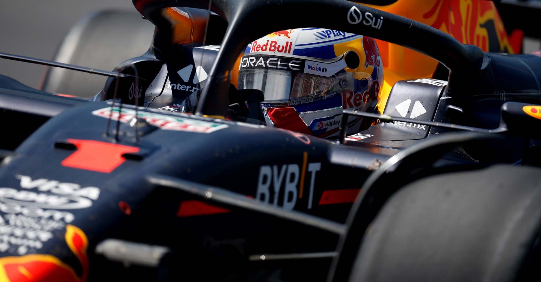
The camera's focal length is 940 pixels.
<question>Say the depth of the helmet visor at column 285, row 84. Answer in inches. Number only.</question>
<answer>62</answer>
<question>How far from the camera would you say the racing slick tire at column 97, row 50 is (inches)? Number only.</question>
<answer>97</answer>
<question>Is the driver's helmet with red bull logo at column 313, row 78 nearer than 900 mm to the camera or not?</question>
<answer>no</answer>
